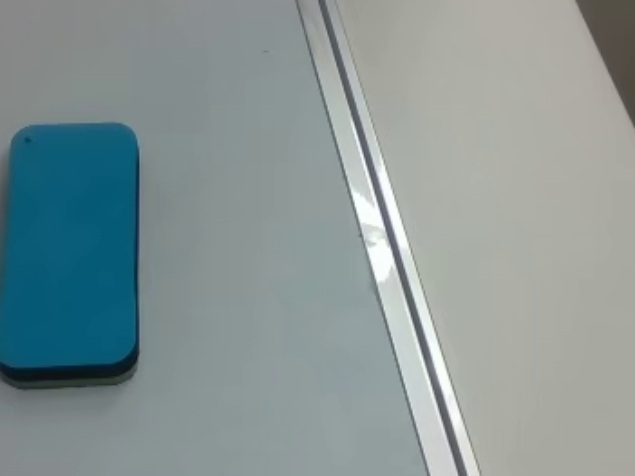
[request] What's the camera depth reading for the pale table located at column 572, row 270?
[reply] Around 452 millimeters.
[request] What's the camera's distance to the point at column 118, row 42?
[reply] Around 501 millimeters.
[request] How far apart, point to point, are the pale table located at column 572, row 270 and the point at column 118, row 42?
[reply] Around 226 millimeters.
